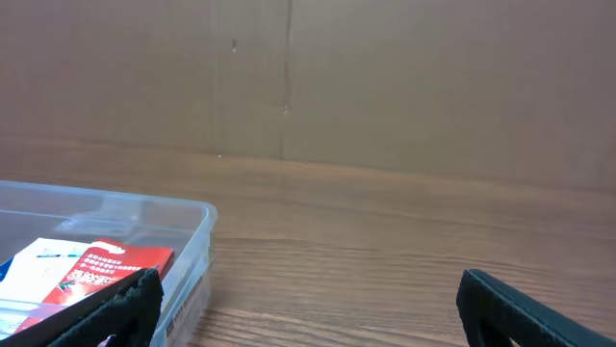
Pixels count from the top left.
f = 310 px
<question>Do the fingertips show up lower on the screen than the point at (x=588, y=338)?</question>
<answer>no</answer>
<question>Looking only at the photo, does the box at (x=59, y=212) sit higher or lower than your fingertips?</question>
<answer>higher</answer>
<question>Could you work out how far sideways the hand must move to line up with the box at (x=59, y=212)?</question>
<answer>left by 10.0 inches</answer>
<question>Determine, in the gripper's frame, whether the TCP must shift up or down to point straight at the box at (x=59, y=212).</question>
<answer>down</answer>
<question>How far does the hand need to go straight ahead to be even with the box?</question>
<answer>7.8 inches</answer>
